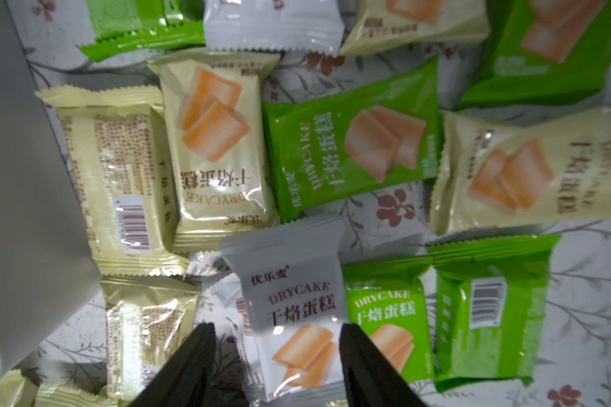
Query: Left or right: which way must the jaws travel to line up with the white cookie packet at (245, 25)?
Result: left
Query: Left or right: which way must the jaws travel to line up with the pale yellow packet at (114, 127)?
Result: left
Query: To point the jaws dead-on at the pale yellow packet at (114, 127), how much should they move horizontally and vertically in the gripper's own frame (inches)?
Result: left: 2.8 inches and up: 2.8 inches
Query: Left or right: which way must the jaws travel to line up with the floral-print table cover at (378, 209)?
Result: right
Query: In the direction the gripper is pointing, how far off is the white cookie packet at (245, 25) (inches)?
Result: approx. 1.8 inches
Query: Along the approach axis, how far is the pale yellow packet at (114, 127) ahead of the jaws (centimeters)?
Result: approx. 3.8 centimeters
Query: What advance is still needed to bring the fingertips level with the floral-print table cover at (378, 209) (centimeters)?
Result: approx. 4.4 centimeters
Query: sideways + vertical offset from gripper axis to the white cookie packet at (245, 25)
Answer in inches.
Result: left: 0.6 inches and up: 4.1 inches
